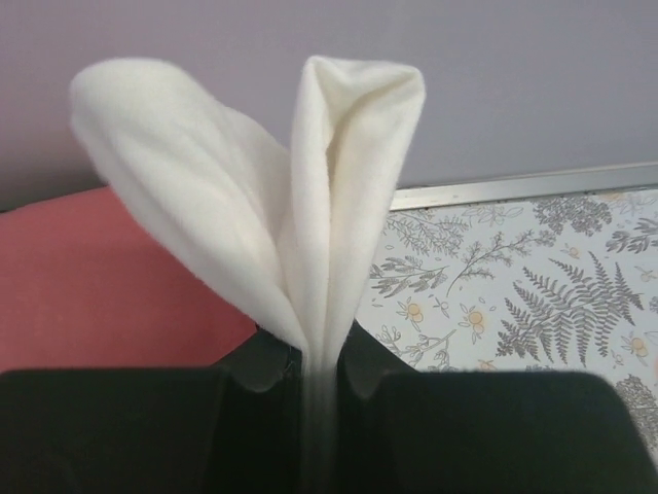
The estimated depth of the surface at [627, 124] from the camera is 13.0 inches.
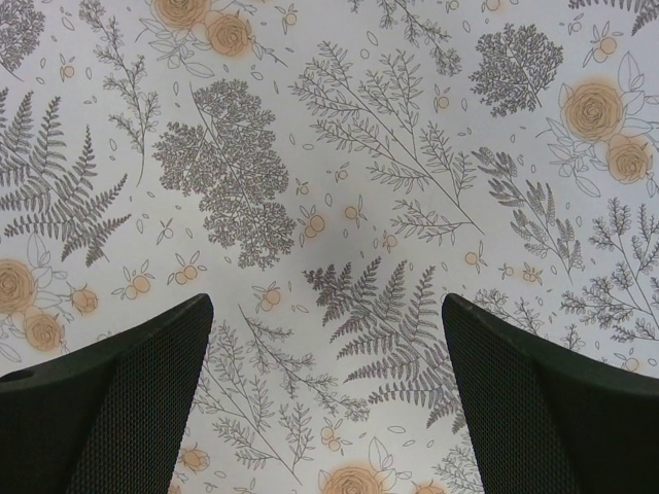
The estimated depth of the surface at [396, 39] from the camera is 10.6 inches.
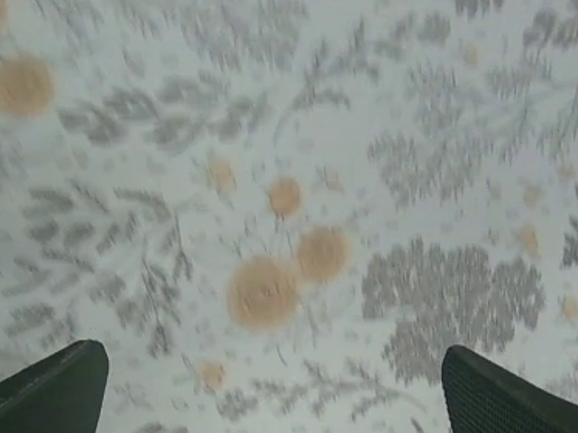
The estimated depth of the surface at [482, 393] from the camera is 4.6 inches.
